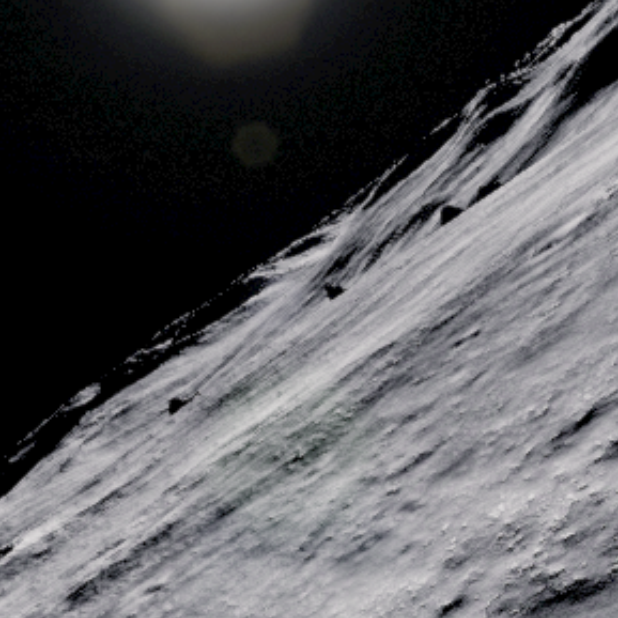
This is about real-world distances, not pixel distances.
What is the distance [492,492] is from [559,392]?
5.96 ft

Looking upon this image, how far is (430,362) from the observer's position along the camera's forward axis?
15.5 m

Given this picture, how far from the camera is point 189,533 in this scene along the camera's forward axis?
708 inches

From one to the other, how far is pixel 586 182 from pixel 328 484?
40.9 feet

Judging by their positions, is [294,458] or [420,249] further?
[420,249]

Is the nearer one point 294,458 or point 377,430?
point 377,430

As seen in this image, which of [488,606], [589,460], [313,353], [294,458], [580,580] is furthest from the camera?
[313,353]

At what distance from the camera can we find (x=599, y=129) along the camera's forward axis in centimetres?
3019

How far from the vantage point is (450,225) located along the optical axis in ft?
127

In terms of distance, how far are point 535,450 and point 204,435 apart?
94.0 ft

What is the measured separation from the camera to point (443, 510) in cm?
882

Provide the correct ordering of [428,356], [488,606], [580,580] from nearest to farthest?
[580,580] → [488,606] → [428,356]

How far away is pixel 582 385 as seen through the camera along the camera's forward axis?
8.90 meters

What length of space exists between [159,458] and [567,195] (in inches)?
1128

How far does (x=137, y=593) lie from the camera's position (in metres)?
15.9

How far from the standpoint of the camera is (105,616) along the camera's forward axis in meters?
15.8

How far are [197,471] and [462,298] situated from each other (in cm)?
1281

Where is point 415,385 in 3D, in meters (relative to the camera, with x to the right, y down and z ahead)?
(2.16, 1.50, 14.74)

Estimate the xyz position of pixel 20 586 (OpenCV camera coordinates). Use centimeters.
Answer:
(-1307, 1225, 3198)

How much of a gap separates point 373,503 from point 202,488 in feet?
42.7

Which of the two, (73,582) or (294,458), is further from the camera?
(73,582)

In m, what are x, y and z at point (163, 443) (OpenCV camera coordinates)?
(-9.71, 8.58, 46.11)

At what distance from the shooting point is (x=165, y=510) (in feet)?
78.3
